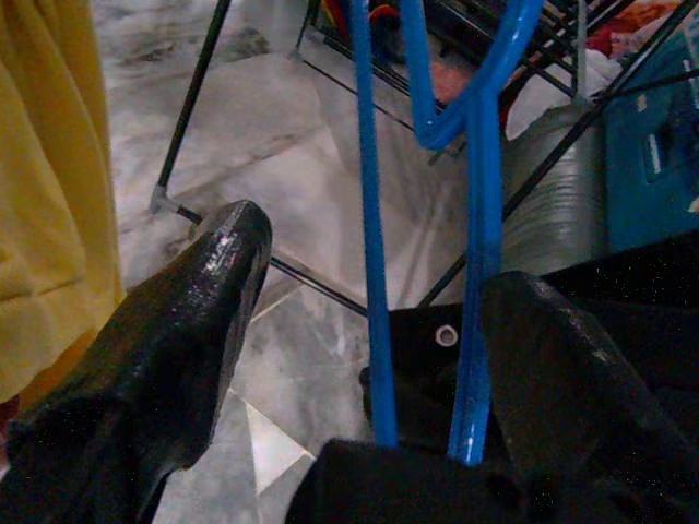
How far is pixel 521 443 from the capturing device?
0.08 meters

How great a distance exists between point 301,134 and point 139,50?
401mm

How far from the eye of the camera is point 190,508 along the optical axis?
65.9cm

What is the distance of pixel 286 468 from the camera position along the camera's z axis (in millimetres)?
737

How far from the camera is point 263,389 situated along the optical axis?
2.563 feet

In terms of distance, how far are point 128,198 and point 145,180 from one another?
50mm

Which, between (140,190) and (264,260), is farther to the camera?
(140,190)

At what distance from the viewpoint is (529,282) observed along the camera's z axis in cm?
8.9

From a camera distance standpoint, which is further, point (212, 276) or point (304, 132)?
point (304, 132)

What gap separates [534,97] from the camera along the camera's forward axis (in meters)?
0.95

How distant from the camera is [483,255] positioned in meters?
0.11

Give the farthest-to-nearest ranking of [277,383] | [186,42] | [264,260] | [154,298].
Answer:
[186,42] > [277,383] > [264,260] > [154,298]

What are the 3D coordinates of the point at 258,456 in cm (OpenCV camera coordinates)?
(-15.3, 33.8, 72.9)

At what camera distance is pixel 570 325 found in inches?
2.88

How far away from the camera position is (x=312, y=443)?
30.43 inches

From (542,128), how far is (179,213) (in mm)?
736

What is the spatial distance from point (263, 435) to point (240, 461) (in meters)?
0.05

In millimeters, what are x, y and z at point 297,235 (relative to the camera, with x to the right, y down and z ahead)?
(-111, -41, 937)

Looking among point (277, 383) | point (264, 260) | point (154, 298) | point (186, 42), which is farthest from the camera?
point (186, 42)

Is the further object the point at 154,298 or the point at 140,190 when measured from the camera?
the point at 140,190

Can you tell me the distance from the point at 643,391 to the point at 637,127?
0.81 meters

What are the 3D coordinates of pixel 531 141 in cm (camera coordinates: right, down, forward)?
(37.1, -23.1, 89.7)

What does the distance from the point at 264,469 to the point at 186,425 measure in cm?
75.2
